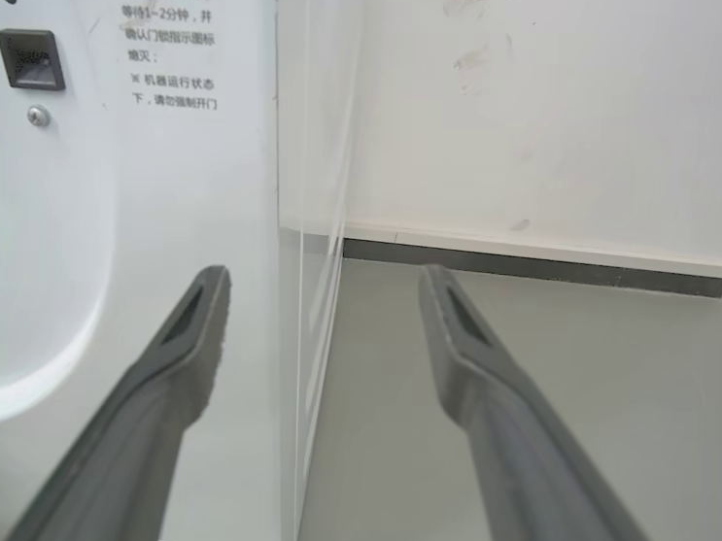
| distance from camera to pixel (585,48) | 27.6in |
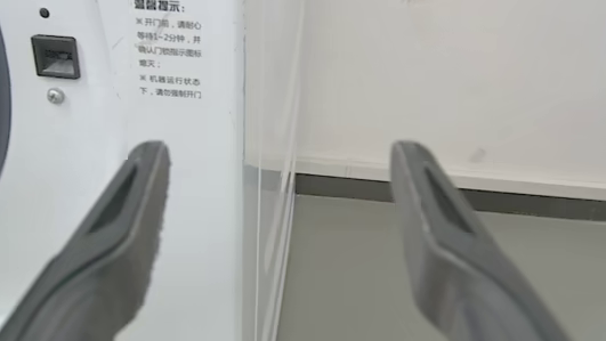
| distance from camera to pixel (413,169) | 4.1in |
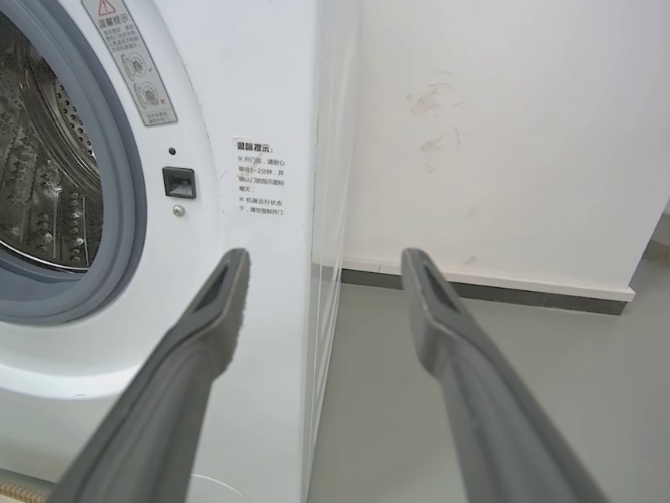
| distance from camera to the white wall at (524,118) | 30.6in |
